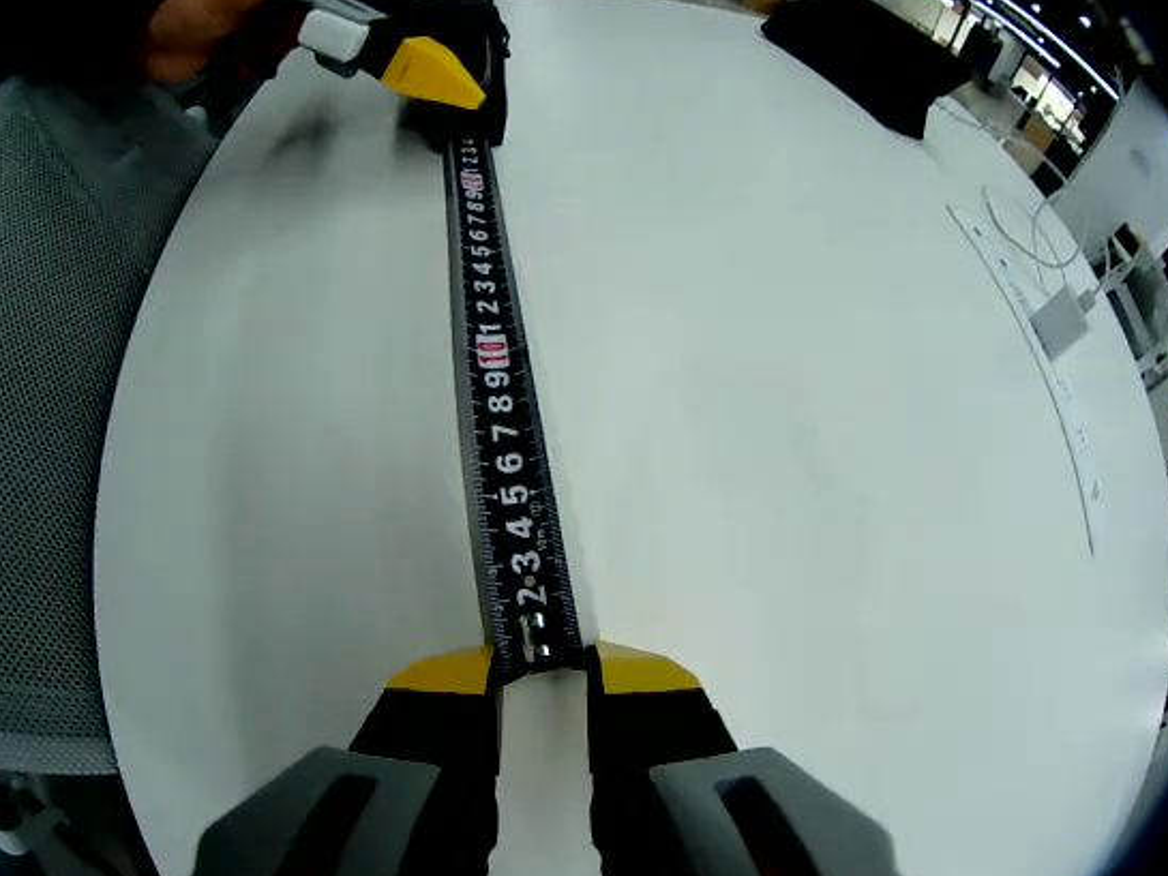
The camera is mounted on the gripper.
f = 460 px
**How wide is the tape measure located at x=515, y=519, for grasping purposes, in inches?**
0.9 inches.

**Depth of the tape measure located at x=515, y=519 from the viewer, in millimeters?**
126 millimeters.

